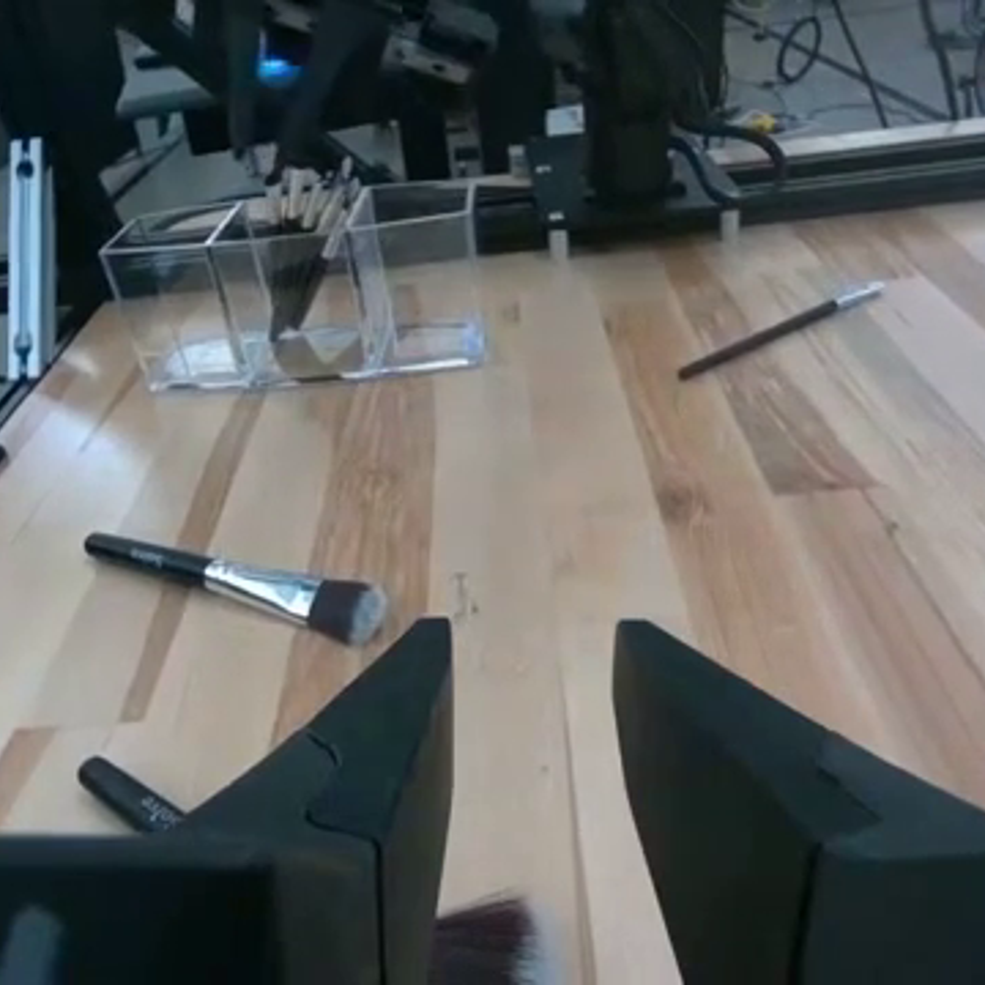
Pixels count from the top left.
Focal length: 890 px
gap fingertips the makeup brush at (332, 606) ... 7.8 in
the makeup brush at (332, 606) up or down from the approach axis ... Down
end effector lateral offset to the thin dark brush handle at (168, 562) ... Left: 4.6 in
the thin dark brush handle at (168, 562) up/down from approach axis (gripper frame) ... Down: 3.3 in
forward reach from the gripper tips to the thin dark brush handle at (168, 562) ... 8.2 in
